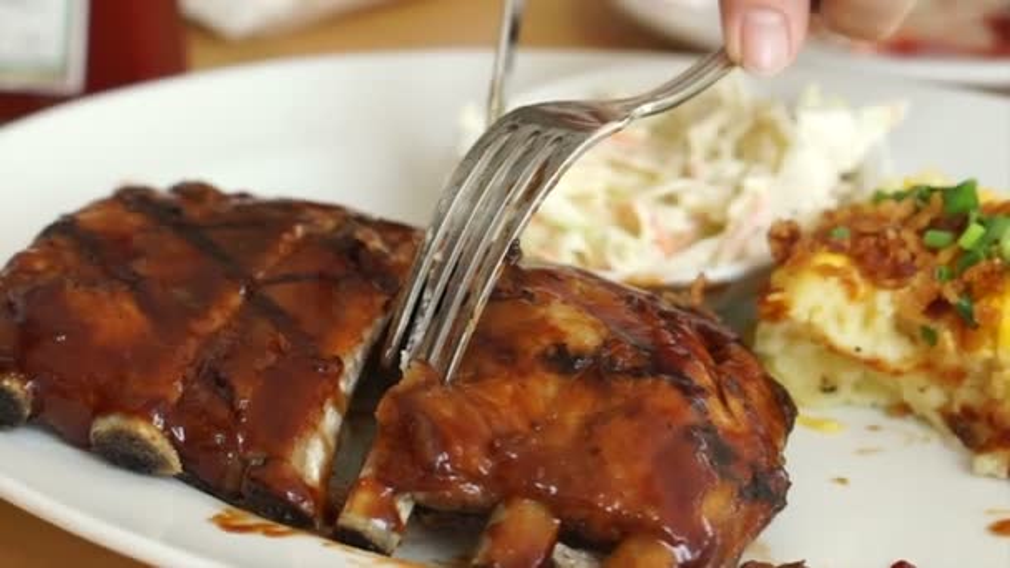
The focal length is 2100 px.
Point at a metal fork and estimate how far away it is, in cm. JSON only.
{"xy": [505, 210], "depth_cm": 52.3}
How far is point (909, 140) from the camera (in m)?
0.73
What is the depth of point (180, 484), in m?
0.51
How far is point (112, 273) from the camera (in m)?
0.54
